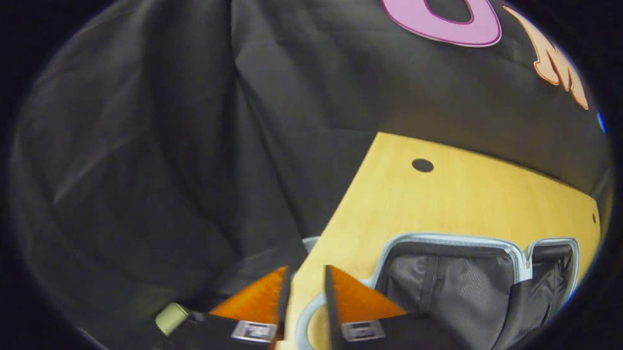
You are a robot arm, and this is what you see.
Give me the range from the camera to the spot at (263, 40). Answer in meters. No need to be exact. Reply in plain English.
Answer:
Depth: 0.37 m.
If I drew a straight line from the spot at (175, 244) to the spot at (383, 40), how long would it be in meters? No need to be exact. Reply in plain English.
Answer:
It's about 0.90 m.
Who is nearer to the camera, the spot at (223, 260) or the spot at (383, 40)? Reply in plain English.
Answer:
Looks like the spot at (383, 40).
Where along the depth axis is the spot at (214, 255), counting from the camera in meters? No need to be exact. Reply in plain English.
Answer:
About 0.71 m from the camera.
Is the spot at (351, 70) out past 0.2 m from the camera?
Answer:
Yep
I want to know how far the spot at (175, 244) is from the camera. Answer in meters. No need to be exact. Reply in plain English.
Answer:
Depth: 0.58 m.
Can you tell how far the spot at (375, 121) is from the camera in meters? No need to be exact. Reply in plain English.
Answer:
Roughly 0.44 m from the viewpoint.
